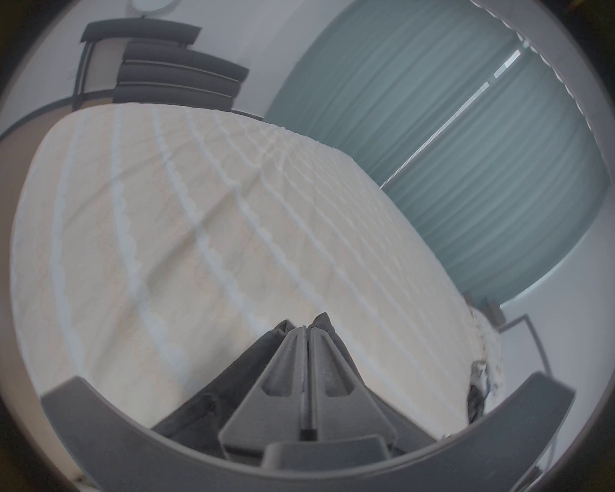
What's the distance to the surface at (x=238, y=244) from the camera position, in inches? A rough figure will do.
about 7 inches

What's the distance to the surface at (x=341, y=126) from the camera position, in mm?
about 1390 millimetres

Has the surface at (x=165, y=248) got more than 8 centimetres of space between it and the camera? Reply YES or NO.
YES

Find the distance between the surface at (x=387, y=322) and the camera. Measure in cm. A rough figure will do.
about 26 centimetres

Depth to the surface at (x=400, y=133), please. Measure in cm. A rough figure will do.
about 113 centimetres

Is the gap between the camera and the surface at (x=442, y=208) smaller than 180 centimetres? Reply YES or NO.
YES

